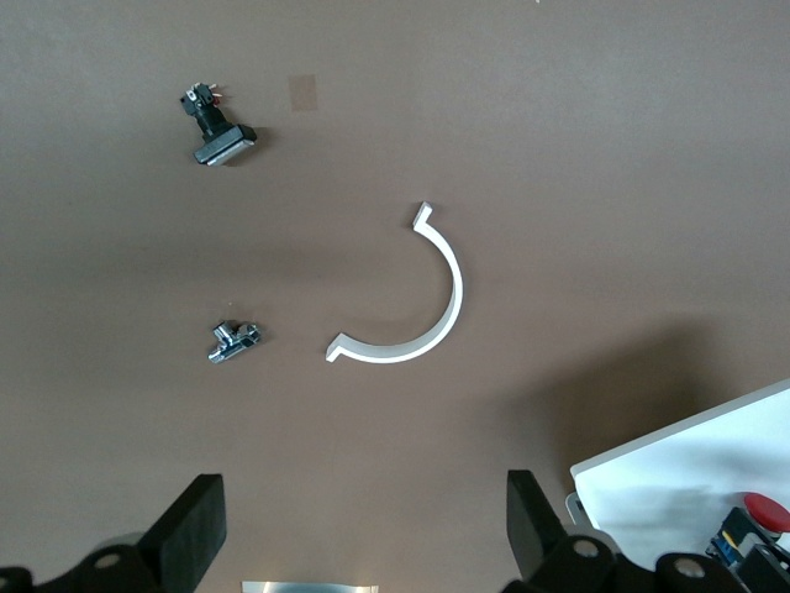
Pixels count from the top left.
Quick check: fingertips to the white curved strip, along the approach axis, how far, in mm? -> About 346 mm
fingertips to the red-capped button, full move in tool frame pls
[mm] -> Right by 331 mm, down by 142 mm, forward by 236 mm
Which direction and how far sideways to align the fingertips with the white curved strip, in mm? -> Left by 49 mm
